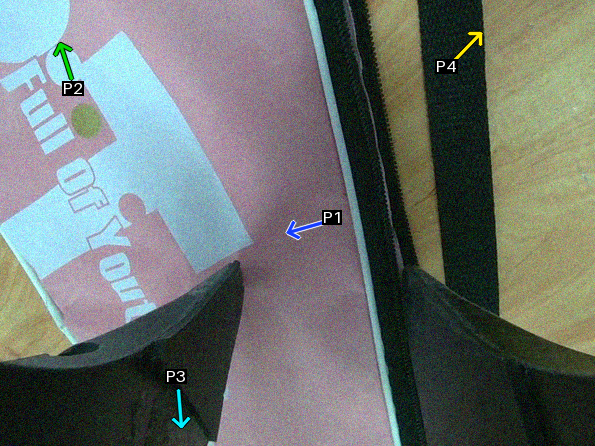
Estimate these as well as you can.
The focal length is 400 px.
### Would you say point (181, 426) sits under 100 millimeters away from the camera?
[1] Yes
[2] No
1

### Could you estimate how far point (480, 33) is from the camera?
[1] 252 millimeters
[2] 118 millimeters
2

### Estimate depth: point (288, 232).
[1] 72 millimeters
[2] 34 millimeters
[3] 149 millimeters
3

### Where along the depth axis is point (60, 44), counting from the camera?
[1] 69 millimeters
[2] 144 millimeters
2

